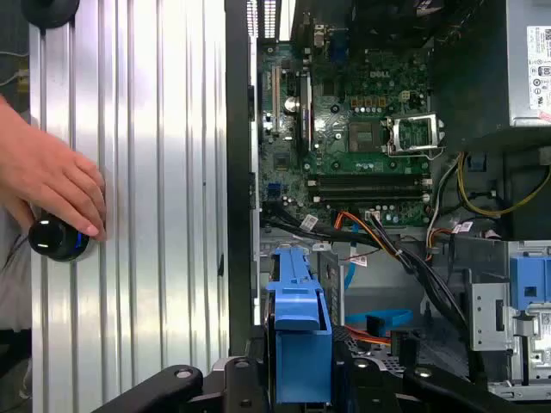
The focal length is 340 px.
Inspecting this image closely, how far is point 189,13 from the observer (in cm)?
47.1

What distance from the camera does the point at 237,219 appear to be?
0.288 m

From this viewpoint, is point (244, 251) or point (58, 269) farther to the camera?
point (58, 269)

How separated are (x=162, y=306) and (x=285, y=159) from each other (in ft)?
0.849

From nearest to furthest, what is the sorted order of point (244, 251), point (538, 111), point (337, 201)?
point (244, 251), point (538, 111), point (337, 201)

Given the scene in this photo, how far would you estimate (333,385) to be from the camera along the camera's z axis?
0.125m

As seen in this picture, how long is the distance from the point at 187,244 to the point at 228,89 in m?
0.242

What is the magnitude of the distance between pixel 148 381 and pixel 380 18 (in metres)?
0.399

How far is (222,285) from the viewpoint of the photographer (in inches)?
18.33

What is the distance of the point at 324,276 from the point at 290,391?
8.49 inches

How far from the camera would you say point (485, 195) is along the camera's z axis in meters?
0.458

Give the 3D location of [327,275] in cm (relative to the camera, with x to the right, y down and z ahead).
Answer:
(5.3, 6.4, 33.3)

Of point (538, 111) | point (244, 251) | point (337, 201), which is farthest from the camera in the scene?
point (337, 201)

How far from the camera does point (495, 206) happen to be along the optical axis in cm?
45.4

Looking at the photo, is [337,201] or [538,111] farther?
[337,201]

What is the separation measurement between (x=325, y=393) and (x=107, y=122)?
458 mm

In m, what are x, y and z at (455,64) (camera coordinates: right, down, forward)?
(0.215, -0.172, 0.400)

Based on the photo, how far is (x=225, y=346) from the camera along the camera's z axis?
460 millimetres

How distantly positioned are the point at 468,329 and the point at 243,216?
0.767ft

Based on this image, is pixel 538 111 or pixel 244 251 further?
pixel 538 111

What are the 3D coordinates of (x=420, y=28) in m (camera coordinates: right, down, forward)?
(0.163, -0.202, 0.376)

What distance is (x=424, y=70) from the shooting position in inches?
17.79

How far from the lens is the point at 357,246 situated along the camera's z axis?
40.6cm
